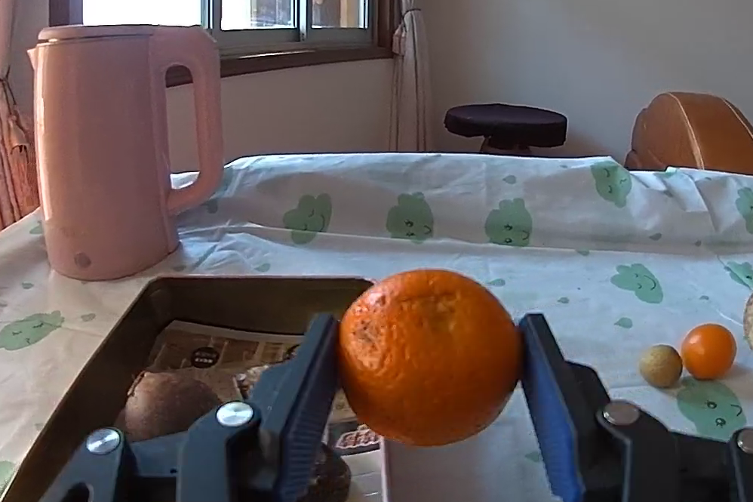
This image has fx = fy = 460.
If a finger tracing straight across the picture must touch the small orange at pixel (431, 347) before the pink kettle at pixel (108, 201), does it start from the left or right?
1) right
2) left
-> 1
If the image were displayed upside down on a monitor, which of the small orange at pixel (431, 347) or the pink kettle at pixel (108, 201) would a viewer see further down the screen?
1) the pink kettle
2) the small orange
-> 1
If the small orange at pixel (431, 347) started tipping sideways toward the brown round fruit at pixel (167, 402), which side of the small orange at pixel (431, 347), left or right as the camera sees it, would need a brace?
1) left
2) right
-> 1
Moving the pink kettle at pixel (108, 201) and the brown round fruit at pixel (167, 402) only sideways so that one eclipses the other as seen from the camera, which gets eclipsed, the pink kettle at pixel (108, 201) or the brown round fruit at pixel (167, 402)?
1) the pink kettle
2) the brown round fruit
-> 1
